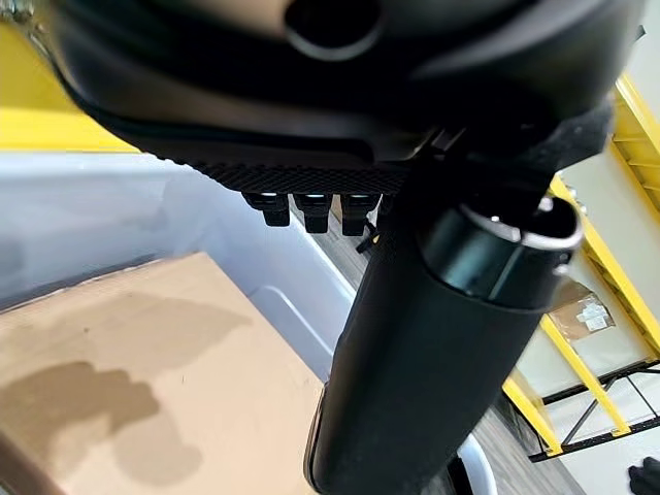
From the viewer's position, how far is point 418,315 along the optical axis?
2.67 inches

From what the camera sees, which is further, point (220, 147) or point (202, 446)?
point (202, 446)

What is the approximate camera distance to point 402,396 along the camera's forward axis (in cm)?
8.1

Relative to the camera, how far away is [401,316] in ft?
0.23

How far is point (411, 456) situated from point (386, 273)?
60 millimetres

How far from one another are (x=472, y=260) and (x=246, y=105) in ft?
0.16

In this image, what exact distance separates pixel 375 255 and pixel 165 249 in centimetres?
39.7

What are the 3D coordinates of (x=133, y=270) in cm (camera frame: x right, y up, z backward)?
(-20.2, -1.1, -29.9)

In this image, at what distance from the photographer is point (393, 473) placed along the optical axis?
0.325ft

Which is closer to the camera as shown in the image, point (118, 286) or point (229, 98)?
point (229, 98)

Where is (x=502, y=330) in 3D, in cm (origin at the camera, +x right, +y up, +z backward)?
(3.3, -1.5, -6.6)

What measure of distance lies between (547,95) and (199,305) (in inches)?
13.18

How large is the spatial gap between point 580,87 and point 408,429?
85mm

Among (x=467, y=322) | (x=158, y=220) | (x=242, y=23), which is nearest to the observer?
(x=242, y=23)

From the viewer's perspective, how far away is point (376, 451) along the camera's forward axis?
0.09 m

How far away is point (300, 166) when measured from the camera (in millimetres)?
72

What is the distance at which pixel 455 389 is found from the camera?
7.6 cm

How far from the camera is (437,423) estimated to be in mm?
83

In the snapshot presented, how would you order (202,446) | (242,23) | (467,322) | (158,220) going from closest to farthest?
(242,23) → (467,322) → (202,446) → (158,220)

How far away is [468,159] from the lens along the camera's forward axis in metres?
0.06

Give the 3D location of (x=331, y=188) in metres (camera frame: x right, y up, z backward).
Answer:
(-0.004, 0.021, -0.093)

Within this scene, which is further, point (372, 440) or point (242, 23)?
point (372, 440)

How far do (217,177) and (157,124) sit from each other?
3.6 cm
